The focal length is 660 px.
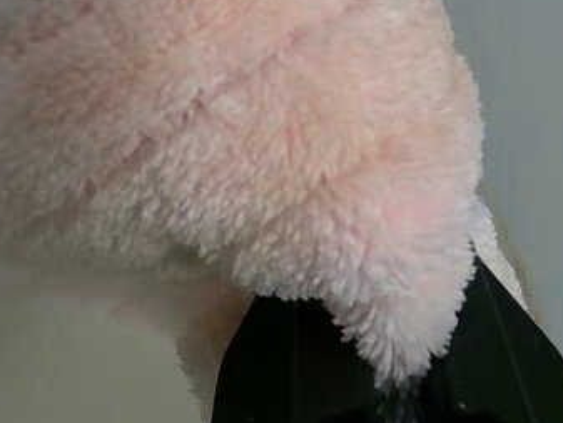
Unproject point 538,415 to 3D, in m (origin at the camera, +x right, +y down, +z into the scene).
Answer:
(0.024, 0.019, 0.061)

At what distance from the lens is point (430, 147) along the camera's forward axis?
64 millimetres

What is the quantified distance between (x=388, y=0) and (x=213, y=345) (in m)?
0.04

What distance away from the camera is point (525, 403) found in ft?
0.20

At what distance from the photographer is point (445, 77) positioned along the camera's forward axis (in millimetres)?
66

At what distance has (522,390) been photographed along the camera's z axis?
0.205ft

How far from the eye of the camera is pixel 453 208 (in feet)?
0.21

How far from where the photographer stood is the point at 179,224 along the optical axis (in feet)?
0.20

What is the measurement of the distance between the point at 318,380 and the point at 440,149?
2.5cm

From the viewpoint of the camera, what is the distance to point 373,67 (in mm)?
62

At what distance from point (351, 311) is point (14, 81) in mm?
38

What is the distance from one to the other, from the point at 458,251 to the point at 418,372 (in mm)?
12

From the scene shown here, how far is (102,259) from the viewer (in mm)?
66

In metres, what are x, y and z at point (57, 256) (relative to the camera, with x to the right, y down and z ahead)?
(-0.022, 0.004, 0.067)

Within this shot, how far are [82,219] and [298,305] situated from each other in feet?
0.07

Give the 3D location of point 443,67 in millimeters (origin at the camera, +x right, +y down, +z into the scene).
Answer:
(17, -15, 66)

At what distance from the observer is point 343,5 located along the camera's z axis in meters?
0.06
